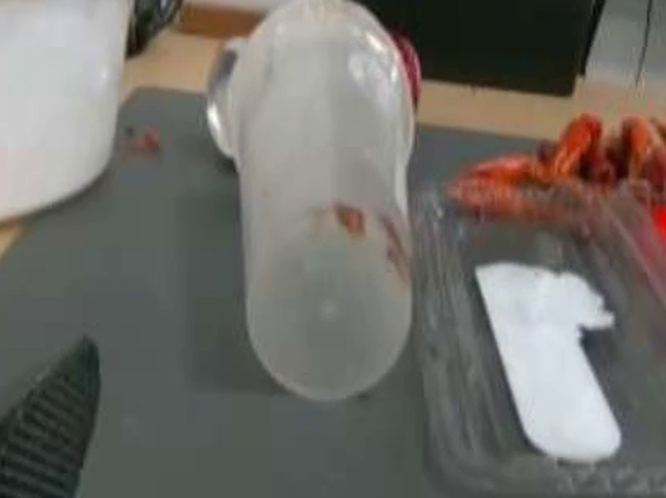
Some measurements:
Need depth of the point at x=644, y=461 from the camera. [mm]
That's 255 mm.
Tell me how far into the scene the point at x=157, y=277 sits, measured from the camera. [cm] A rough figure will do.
Maybe 34 cm.
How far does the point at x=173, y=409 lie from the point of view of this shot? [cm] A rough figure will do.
Depth: 26 cm.
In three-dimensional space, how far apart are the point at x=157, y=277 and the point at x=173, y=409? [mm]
I get 86 mm.
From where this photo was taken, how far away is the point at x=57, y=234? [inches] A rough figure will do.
14 in from the camera.
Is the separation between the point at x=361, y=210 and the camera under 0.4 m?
Yes.
